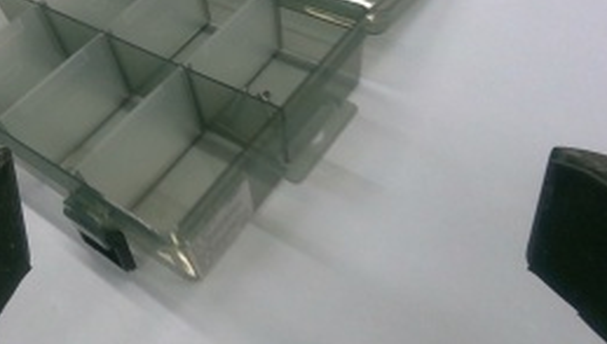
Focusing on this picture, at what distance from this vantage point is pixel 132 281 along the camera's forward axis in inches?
7.51

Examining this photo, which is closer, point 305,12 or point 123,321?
point 123,321

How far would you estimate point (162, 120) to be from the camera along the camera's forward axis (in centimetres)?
20.6

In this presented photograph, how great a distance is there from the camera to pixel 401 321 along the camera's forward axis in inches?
7.12

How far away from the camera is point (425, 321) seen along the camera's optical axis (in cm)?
18.1

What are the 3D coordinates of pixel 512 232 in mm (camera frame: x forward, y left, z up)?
(199, -76, -23)

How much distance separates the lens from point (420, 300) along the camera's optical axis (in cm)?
18.5

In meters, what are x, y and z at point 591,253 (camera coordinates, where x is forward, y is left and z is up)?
(0.084, -0.044, -0.013)

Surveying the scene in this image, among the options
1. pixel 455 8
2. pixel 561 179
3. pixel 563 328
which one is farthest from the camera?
pixel 455 8

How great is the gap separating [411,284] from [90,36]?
0.589 ft

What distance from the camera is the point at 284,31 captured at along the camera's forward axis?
10.22 inches

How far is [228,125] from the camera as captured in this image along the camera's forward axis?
0.221m

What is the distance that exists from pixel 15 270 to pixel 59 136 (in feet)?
0.528

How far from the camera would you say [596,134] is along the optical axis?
224 mm

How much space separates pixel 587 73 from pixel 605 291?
0.191 metres

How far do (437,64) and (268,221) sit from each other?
0.115 metres

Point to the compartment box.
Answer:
[132, 108]

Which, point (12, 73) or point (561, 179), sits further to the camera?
point (12, 73)
